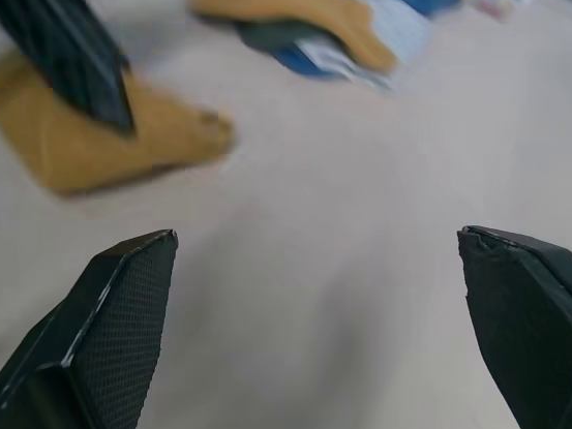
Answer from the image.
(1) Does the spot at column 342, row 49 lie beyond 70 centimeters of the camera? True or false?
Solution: False.
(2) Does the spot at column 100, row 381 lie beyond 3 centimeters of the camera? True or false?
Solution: True.
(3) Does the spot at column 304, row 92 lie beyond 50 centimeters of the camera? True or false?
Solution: False.
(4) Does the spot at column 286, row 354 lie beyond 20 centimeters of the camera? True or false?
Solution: False.
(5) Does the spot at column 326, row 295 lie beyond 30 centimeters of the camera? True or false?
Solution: False.
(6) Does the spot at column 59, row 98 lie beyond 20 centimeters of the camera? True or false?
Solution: False.
